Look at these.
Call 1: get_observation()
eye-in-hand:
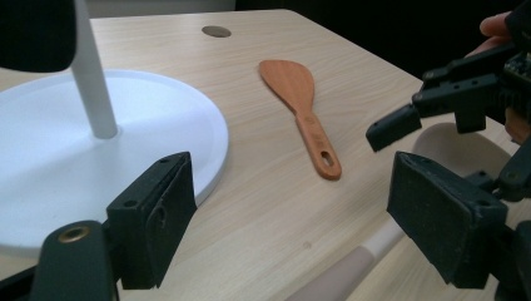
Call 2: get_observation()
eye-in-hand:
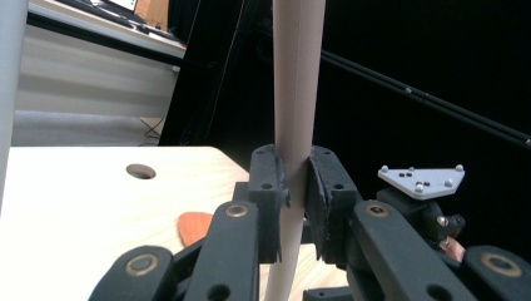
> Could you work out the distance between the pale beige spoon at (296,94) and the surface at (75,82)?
It comes to 60.8 inches.
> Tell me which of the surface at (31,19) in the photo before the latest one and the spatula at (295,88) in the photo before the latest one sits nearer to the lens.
The surface at (31,19) in the photo before the latest one is the nearer one.
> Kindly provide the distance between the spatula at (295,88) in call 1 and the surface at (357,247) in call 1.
Around 8.3 inches, point to point.
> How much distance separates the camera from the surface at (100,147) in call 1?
Around 8.5 inches.
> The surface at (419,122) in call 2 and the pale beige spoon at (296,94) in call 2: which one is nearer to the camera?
It's the pale beige spoon at (296,94) in call 2.
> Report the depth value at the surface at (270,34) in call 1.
The depth is 19.1 inches.
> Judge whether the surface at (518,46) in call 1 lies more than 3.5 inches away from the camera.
Yes.
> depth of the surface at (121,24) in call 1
About 16.0 inches.
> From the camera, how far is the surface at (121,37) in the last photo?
The surface at (121,37) in the last photo sits about 51.2 inches away.
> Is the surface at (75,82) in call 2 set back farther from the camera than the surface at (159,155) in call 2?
Yes.
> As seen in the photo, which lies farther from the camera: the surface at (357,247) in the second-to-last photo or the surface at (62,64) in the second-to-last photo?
The surface at (357,247) in the second-to-last photo sits farther back.
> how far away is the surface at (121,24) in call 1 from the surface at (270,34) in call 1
Just about 9.5 inches.
